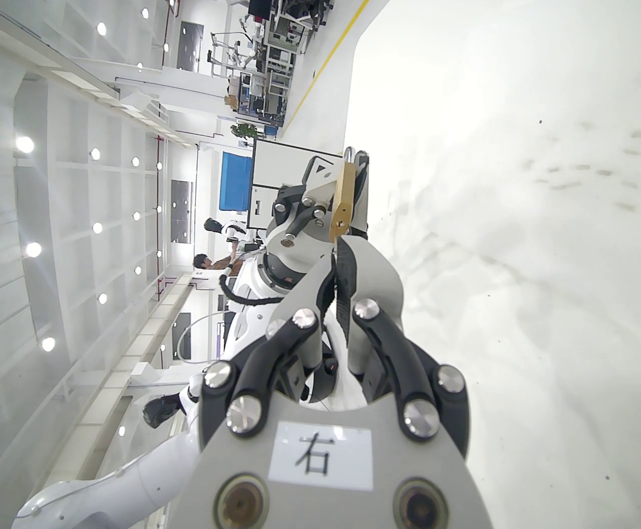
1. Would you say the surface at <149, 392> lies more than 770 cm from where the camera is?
Nope.
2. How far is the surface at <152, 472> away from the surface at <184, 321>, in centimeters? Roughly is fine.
Around 683 cm.
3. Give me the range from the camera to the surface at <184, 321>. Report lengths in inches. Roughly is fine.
Around 241 in.
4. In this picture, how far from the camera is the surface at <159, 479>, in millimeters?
Around 351 mm.
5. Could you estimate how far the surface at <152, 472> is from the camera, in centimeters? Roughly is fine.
Around 35 cm.
